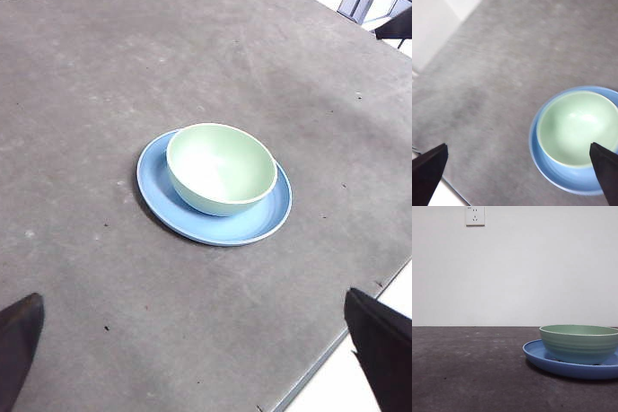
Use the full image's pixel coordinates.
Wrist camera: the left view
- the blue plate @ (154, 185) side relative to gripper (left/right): left
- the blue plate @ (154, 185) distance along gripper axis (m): 0.379
